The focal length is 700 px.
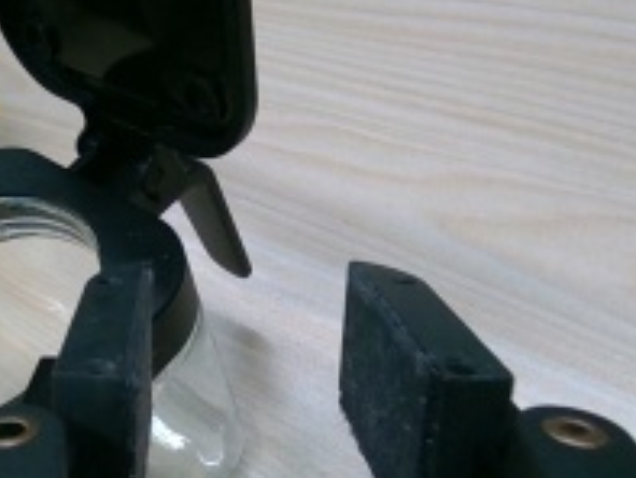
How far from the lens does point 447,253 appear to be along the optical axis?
0.23 metres

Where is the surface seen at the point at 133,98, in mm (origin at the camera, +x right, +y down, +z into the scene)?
(-37, -28, 137)

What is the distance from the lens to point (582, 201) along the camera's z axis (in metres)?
0.24

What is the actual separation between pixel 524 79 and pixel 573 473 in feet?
0.78

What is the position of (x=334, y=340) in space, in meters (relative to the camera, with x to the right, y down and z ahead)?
(0.004, 0.031, 0.213)

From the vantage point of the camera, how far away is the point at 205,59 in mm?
118

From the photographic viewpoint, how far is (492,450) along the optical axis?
0.257 ft

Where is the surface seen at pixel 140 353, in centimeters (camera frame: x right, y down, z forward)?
(-2.0, 1.3, 7.8)

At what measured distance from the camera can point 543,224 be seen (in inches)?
9.33

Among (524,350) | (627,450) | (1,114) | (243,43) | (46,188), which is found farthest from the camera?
(1,114)

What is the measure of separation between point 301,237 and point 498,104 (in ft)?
0.30

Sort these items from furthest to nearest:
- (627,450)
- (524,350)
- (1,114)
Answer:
(1,114) > (524,350) > (627,450)

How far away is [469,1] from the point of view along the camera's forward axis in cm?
32.2

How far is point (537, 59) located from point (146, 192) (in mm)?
197

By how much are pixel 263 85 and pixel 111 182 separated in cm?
16.2

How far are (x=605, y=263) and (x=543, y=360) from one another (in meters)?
0.04

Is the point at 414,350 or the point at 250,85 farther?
the point at 250,85

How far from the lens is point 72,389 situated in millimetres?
68

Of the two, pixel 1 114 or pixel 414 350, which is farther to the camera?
pixel 1 114

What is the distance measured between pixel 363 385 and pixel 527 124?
0.19 metres

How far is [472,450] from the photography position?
7.8 cm

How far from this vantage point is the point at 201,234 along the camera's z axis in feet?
0.60

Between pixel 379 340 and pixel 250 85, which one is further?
pixel 250 85
